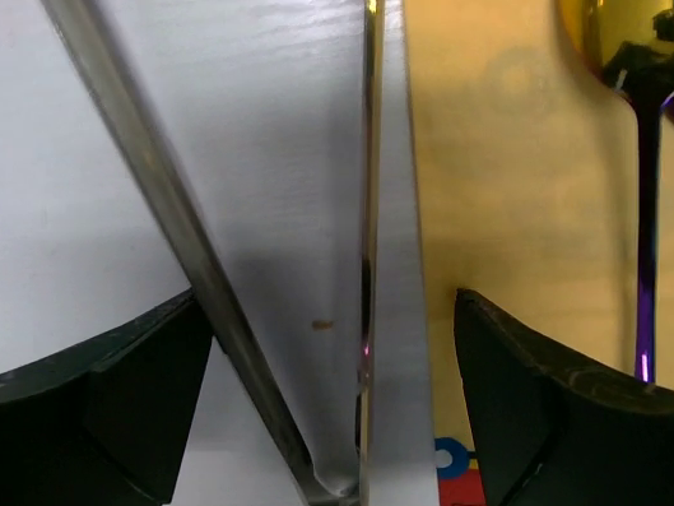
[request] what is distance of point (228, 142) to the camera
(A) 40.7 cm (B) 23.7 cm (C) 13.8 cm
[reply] (C) 13.8 cm
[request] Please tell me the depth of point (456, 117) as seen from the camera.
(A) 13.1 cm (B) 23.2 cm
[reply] (A) 13.1 cm
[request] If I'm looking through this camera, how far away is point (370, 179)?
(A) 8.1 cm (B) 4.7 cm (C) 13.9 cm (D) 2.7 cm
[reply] (C) 13.9 cm
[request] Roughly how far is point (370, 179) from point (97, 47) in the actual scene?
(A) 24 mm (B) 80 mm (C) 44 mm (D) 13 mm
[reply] (B) 80 mm
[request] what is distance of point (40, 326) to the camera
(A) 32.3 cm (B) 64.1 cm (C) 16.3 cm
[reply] (C) 16.3 cm
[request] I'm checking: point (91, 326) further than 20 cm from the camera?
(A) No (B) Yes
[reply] (A) No
